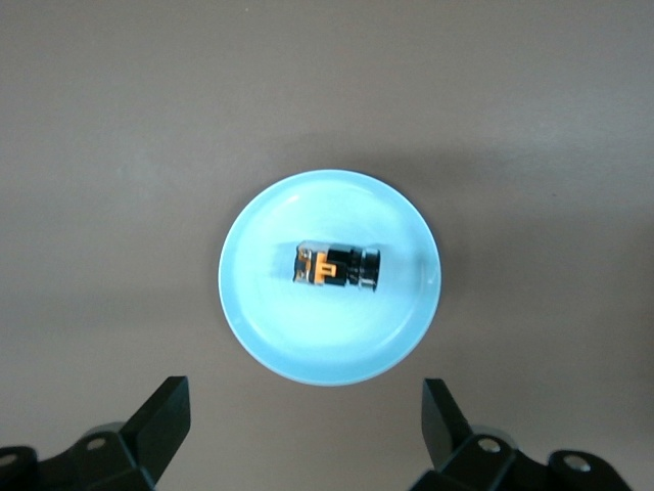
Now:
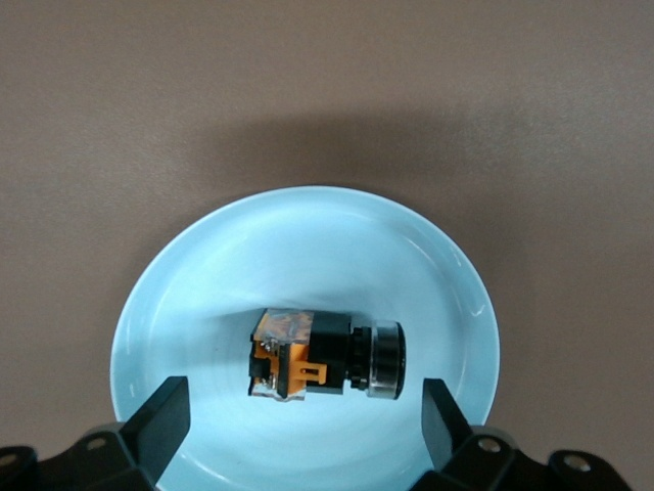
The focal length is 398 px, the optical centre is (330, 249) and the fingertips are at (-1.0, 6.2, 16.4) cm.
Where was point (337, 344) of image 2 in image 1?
[342, 256]
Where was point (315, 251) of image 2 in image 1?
[334, 209]
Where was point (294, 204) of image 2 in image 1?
[324, 180]
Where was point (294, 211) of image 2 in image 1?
[323, 184]
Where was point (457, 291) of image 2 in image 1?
[417, 238]
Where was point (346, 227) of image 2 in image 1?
[353, 196]
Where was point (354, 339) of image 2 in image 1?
[352, 255]
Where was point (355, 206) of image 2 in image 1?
[358, 183]
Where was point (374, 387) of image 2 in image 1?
[361, 282]
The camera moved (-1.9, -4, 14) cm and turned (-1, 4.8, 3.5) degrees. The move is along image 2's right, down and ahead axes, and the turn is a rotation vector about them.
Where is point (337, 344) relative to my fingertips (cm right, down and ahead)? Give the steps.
Same point in image 1: (342, 256)
Lens distortion: small
Without the rotation = (342, 256) rotated by (1, -4.8, -3.5) degrees = (309, 249)
Disparity in y = 249 - 344 = -95 px
Pixels from centre = 249 - 249 = 0 px
Depth = (focal length * move down - pixels from centre * move ahead) / disparity = (398 * (-4) - 0 * 14) / (-95) = (-1592 - 0) / (-95) = -1592 / (-95) = 16.8 cm
Right of the camera = (x - centre x) * depth / focal length = (337 - 330) * 16.8 / 398 = 0.3 cm
Down from the camera = (y - centre y) * depth / focal length = (344 - 249) * 16.8 / 398 = 4.0 cm
Offset = (right, down, depth) - fingertips = (0.3, 4.0, 16.8) - (-1.0, 6.2, 16.4) = (1.3, -2.2, 0.4) cm
Between the fingers? no
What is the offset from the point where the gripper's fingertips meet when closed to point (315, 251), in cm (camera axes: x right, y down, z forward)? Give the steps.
Same point in image 1: (334, 209)
Lens distortion: small
Without the rotation = (334, 209) rotated by (1, -4.8, -3.5) degrees = (298, 203)
Disparity in y = 203 - 251 = -48 px
Pixels from centre = 203 - 249 = -46 px
Depth = (focal length * move down - pixels from centre * move ahead) / disparity = (398 * (-4) - (-46) * 14) / (-48) = (-1592 - (-644)) / (-48) = -948 / (-48) = 19.8 cm
Right of the camera = (x - centre x) * depth / focal length = (315 - 330) * 19.8 / 398 = -0.7 cm
Down from the camera = (y - centre y) * depth / focal length = (251 - 249) * 19.8 / 398 = 0.1 cm
Offset = (right, down, depth) - fingertips = (-0.7, 0.1, 19.8) - (-1.0, 6.2, 16.4) = (0.3, -6.1, 3.4) cm
Between the fingers? no
